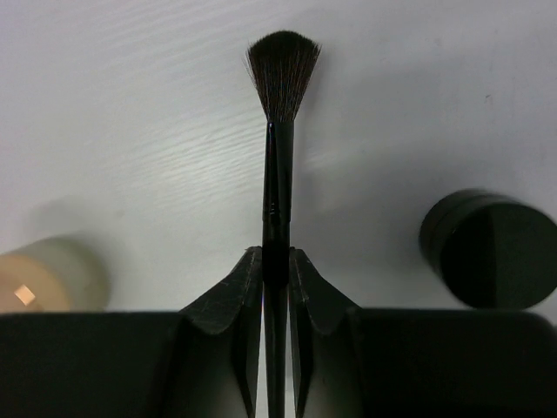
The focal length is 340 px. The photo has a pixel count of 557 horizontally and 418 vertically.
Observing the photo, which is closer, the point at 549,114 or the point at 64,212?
the point at 549,114

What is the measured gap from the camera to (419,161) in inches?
6.00

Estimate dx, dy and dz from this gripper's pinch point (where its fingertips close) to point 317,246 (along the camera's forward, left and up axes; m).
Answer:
(0.018, -0.020, 0.002)

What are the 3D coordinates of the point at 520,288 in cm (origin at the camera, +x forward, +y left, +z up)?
(12.7, -9.2, -3.0)

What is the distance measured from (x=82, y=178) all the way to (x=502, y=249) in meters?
0.194

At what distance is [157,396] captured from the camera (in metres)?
0.032

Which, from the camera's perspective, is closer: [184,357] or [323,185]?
[184,357]

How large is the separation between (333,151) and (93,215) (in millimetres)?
129

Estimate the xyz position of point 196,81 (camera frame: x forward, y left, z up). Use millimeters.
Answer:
(159, 37, 59)

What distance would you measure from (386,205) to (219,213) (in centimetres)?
8.0

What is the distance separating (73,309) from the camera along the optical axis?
0.542 feet

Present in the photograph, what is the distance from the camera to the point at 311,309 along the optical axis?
0.079 metres

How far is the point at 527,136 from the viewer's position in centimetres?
14.4

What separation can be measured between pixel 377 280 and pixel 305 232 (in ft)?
0.138

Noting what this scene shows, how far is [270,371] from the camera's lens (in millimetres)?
154

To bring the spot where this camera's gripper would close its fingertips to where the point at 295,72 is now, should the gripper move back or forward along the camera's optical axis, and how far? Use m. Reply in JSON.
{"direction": "back", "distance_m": 0.018}

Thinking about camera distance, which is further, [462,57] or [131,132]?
[131,132]

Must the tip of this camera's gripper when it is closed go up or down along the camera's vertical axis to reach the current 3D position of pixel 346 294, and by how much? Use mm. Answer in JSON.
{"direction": "down", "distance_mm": 22}

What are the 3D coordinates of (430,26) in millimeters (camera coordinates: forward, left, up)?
(141, -64, 75)

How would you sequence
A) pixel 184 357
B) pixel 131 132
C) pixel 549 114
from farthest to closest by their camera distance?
1. pixel 131 132
2. pixel 549 114
3. pixel 184 357

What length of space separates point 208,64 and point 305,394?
0.141 m

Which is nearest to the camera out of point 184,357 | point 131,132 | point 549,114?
point 184,357

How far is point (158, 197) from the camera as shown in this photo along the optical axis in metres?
0.173

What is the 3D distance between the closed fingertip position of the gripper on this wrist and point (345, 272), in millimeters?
40

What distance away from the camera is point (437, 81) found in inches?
5.70

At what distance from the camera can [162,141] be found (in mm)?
167

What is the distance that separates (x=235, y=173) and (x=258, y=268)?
0.063 meters
